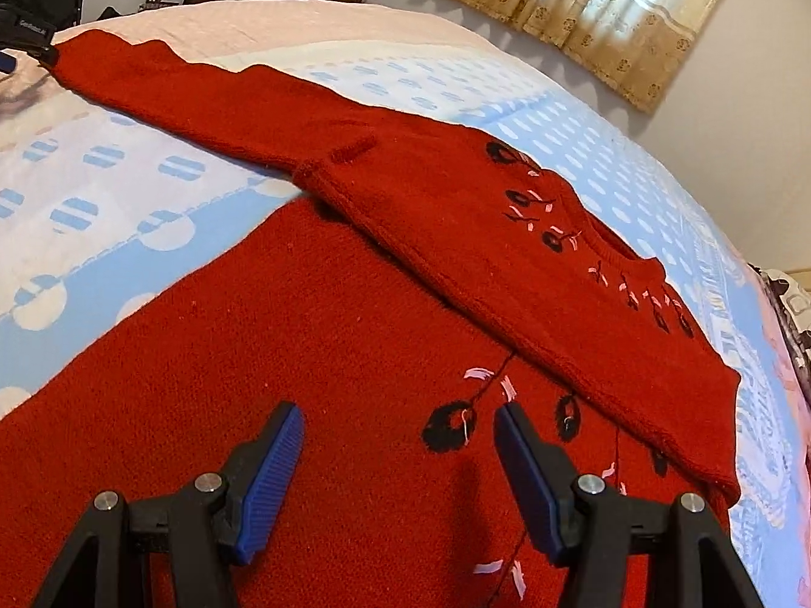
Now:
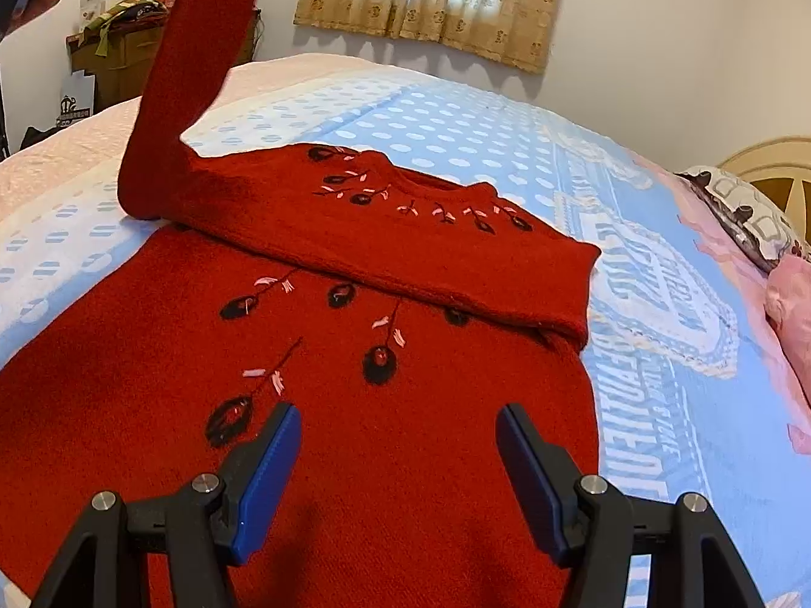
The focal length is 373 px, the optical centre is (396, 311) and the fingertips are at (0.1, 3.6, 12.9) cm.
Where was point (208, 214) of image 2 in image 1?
[373, 202]
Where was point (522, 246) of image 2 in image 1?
[690, 360]
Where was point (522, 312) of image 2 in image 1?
[698, 459]
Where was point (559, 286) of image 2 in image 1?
[724, 429]
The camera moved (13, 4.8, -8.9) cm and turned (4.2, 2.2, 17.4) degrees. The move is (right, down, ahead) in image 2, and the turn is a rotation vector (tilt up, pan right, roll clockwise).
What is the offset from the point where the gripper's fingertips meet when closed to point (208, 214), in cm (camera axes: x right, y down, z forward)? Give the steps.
Same point in image 1: (373, 202)
Lens distortion: too large to triangulate
Depth: about 28.6 cm
Right of the camera: about -16.3 cm
Down from the camera: about -8.4 cm
Offset = (right, down, depth) - fingertips = (-16.3, -8.4, 28.6) - (0.1, 3.6, 12.9) = (-16.4, -12.0, 15.7) cm
Between the fingers? no
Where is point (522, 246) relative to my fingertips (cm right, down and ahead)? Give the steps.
Same point in image 1: (690, 360)
Lens distortion: too large to triangulate
Depth: about 34.3 cm
Right of the camera: about 12.2 cm
Down from the camera: about -6.2 cm
Offset = (right, down, depth) - fingertips = (12.2, -6.2, 34.3) - (0.1, 3.6, 12.9) = (12.1, -9.8, 21.4) cm
Between the fingers? no
